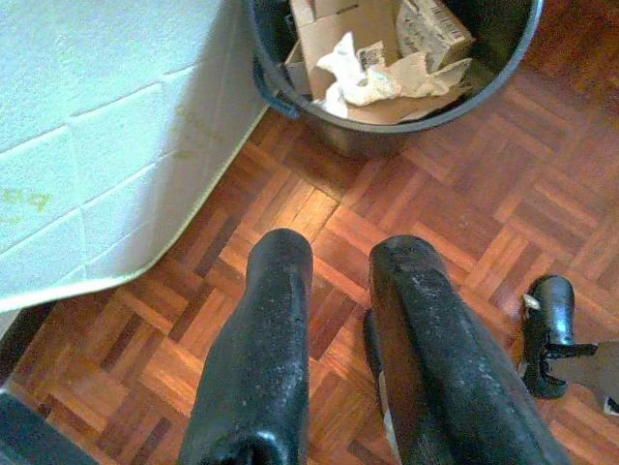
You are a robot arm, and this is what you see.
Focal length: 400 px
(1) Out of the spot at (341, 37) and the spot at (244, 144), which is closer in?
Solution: the spot at (341, 37)
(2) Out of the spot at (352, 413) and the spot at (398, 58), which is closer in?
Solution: the spot at (398, 58)
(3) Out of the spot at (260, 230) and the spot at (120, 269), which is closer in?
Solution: the spot at (120, 269)
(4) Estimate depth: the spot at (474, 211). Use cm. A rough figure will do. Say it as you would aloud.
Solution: sixty-nine centimetres
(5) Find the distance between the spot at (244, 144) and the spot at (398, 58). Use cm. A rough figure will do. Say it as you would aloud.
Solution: thirty-one centimetres
